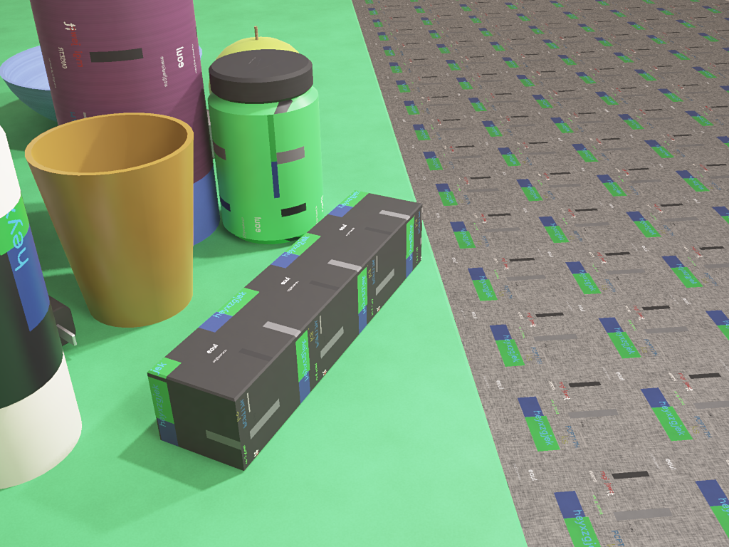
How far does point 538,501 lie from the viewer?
55.71 inches

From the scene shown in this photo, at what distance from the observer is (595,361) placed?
1.750m

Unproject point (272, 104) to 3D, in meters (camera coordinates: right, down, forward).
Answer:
(-0.052, -0.096, 0.455)

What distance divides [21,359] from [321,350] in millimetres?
132

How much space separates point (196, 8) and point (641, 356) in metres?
1.215

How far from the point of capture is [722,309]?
191.1 centimetres

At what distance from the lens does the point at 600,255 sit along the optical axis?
7.014ft

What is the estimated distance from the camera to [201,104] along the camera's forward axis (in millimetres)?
481

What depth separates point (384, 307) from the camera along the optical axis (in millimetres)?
441

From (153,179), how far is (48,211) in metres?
0.061

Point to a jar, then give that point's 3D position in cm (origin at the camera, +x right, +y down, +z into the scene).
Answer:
(266, 144), at (-5.6, -7.4, 46.2)

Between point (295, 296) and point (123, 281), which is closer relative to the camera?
point (295, 296)

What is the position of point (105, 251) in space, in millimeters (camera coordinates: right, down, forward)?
(-128, -11, 397)

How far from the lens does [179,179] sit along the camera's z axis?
0.397 meters

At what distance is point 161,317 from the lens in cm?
43.1

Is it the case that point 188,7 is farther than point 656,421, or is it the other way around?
point 656,421

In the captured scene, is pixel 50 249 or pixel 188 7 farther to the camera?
pixel 50 249

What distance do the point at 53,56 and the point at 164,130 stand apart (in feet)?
0.243
